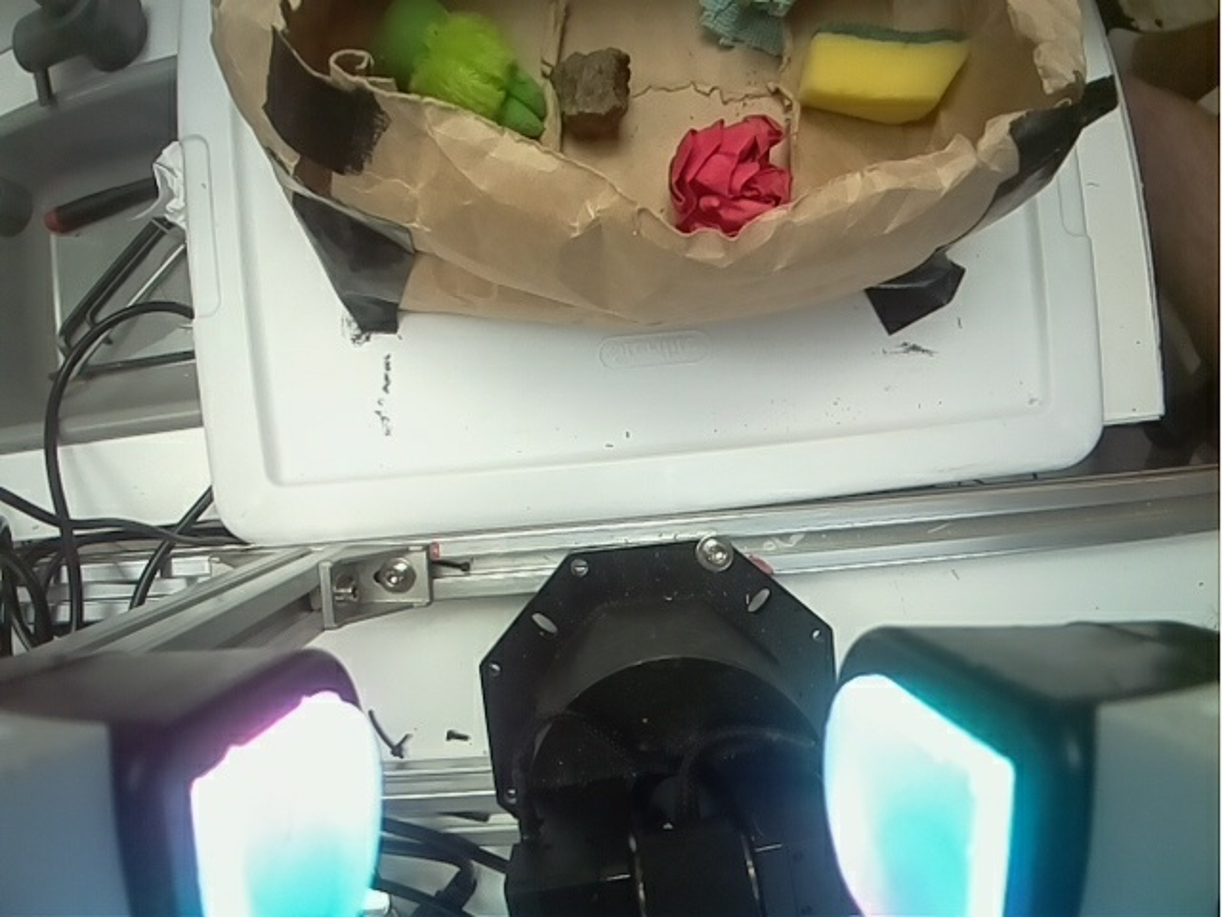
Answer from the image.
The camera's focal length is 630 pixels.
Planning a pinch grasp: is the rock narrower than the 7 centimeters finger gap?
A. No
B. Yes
B.
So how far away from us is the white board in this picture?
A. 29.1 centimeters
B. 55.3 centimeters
A.
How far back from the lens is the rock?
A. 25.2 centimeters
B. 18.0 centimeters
A.
